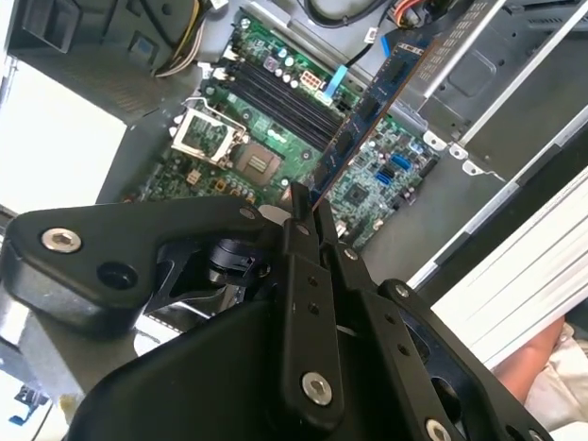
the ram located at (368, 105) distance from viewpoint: 14.2 cm
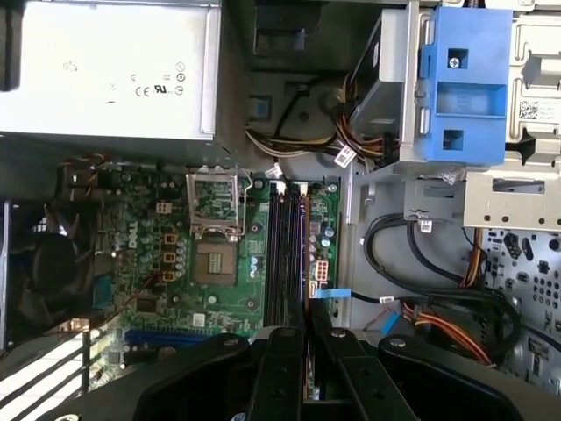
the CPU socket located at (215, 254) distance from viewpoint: 34.0 cm
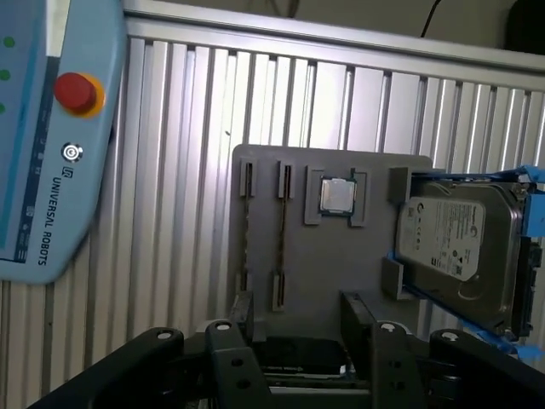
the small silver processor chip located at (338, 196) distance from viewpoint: 33.0 cm
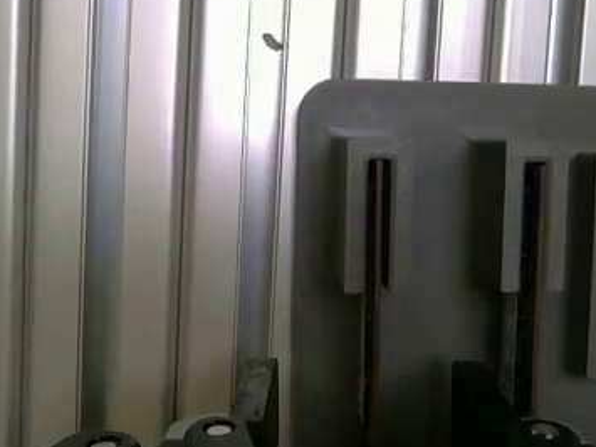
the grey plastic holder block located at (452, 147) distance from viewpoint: 16.8 cm
